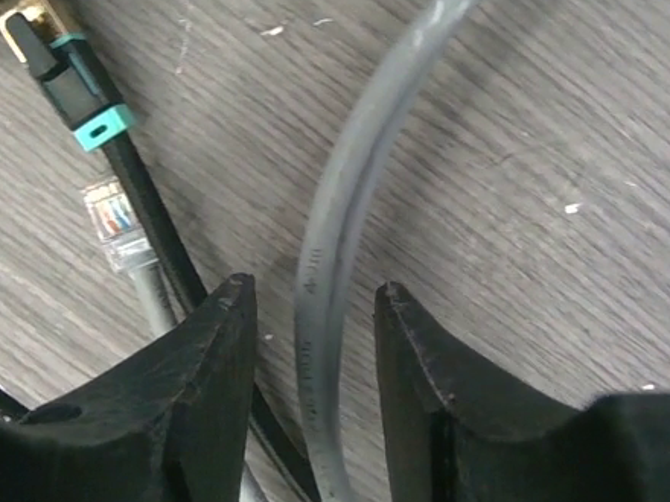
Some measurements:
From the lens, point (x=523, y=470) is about 5 cm away.
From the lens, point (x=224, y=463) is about 12 cm away.
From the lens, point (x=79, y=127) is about 13 cm away.
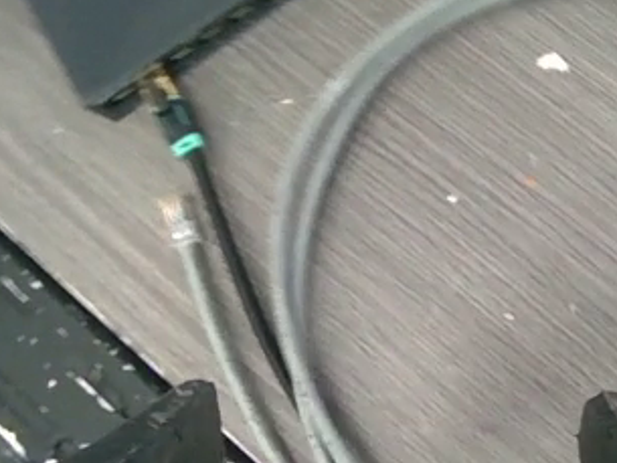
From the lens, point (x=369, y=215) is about 34 cm away.
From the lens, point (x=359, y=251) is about 34 cm away.
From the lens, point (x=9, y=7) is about 40 cm away.
